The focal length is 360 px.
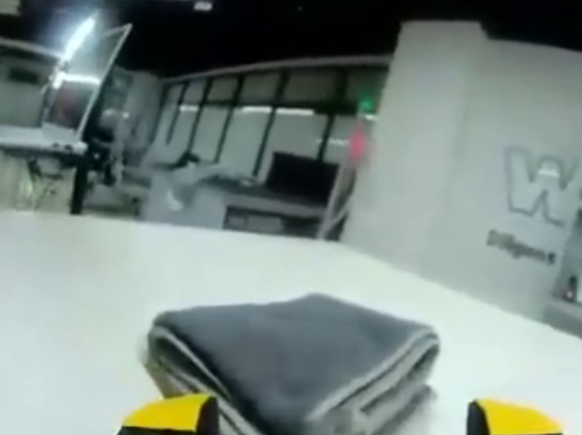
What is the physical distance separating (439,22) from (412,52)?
0.39 meters

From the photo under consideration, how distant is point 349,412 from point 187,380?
103 mm

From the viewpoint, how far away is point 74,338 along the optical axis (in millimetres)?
242

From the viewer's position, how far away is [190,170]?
254.8 centimetres

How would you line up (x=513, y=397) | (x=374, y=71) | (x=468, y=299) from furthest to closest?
(x=374, y=71) → (x=468, y=299) → (x=513, y=397)

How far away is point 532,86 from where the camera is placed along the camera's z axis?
2.13m

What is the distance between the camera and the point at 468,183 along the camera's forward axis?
95.30 inches

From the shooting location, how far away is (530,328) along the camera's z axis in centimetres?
61.8

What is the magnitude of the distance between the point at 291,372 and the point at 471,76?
285.1 cm

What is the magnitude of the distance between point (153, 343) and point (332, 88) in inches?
164.71

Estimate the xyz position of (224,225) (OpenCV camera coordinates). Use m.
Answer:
(-0.429, 0.052, 2.276)

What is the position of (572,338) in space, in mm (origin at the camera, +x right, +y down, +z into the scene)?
(634, 271, 587)

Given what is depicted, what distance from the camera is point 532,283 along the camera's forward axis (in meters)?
2.02

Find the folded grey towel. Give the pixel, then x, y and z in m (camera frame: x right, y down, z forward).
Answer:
(290,372), at (-0.002, 0.093, 0.200)

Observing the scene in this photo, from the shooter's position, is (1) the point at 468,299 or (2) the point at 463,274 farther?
(2) the point at 463,274

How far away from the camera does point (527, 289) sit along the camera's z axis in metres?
2.04

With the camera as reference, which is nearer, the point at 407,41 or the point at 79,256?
the point at 79,256

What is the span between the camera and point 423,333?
0.25 metres
